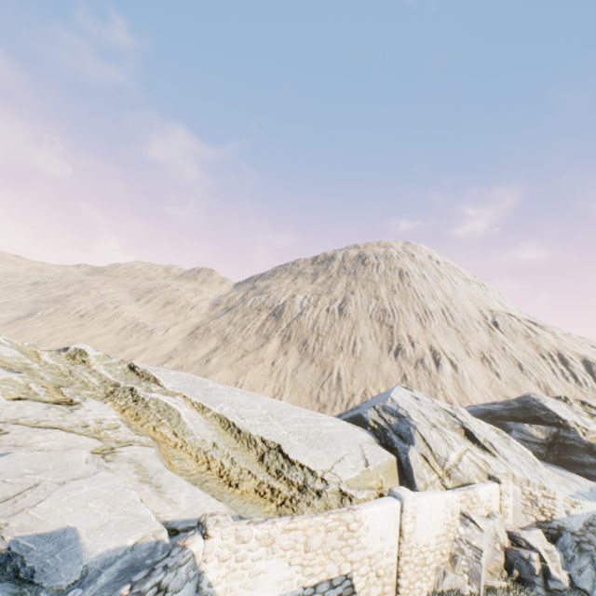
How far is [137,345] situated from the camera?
56.0 metres

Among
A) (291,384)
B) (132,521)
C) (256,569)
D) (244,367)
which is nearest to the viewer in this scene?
(132,521)

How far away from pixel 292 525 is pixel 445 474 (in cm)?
969

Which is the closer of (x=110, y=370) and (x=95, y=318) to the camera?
(x=110, y=370)

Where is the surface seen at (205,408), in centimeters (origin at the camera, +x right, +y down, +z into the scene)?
(-395, 471, 1271)

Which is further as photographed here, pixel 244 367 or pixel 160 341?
pixel 160 341

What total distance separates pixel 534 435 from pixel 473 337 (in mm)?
33808

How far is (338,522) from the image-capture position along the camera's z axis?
326 inches

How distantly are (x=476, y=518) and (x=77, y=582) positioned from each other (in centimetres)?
1257

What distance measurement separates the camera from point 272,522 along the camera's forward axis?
7.34m

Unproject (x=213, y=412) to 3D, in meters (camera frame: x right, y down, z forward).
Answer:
(-3.58, 4.85, 12.66)

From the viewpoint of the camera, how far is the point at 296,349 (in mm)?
51844

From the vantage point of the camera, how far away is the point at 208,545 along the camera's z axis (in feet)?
20.6

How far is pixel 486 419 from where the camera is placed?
90.4 ft

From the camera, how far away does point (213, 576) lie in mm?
6277

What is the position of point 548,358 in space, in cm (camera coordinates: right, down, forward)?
(4177, 1003, 4978)

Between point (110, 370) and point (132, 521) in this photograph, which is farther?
point (110, 370)

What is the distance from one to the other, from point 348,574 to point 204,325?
60405 millimetres

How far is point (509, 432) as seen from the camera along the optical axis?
24.1m

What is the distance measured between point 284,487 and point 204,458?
313 cm

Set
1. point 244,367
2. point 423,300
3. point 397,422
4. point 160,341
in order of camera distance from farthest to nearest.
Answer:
point 423,300, point 160,341, point 244,367, point 397,422

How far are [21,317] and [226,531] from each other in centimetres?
8539

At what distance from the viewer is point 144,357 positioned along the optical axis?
5169 centimetres
